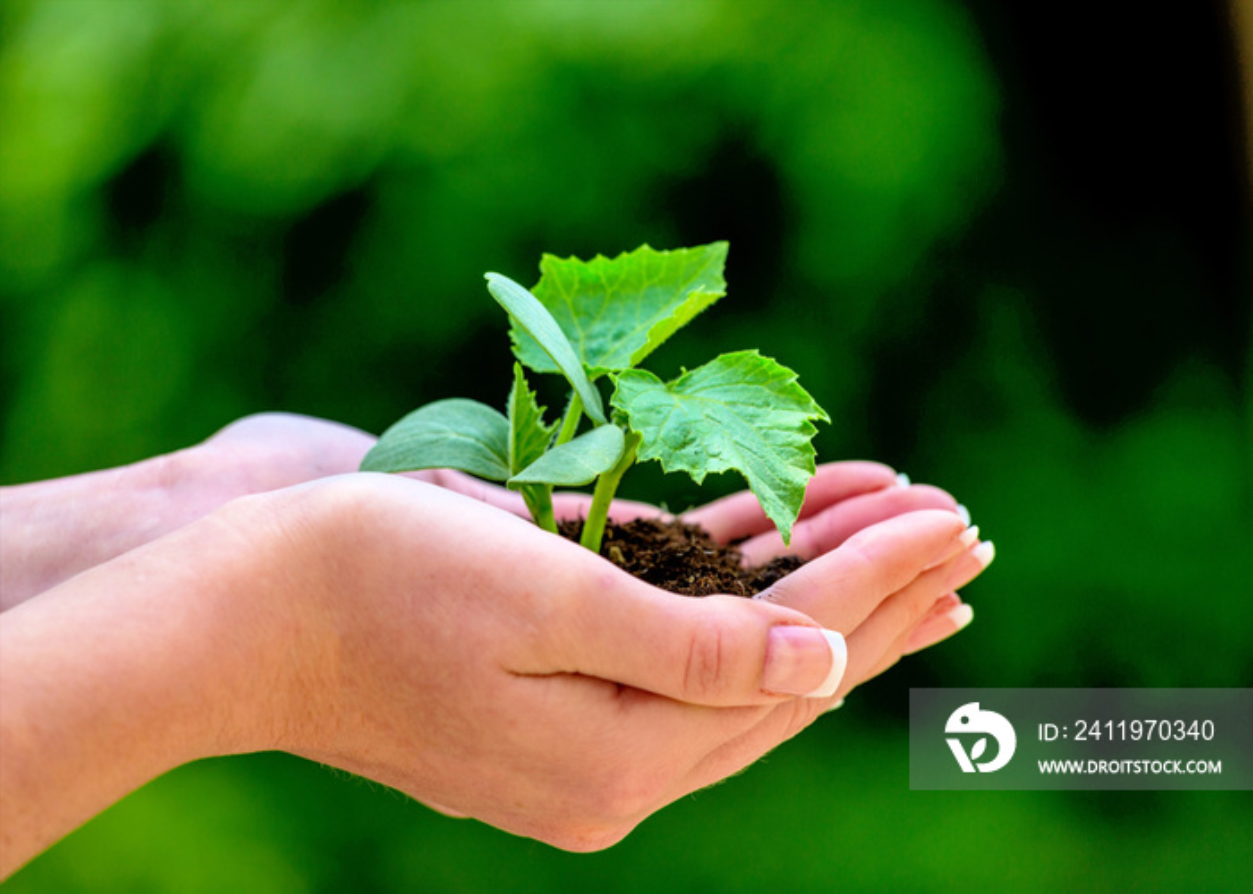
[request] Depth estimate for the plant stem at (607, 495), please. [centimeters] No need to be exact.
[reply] 37
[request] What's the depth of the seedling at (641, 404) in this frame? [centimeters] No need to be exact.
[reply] 34
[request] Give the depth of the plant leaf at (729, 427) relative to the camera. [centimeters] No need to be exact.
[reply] 34
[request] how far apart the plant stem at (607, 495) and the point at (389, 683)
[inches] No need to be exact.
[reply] 3
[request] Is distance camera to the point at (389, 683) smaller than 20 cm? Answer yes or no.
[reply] No.
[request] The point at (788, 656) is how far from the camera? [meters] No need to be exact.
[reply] 0.31
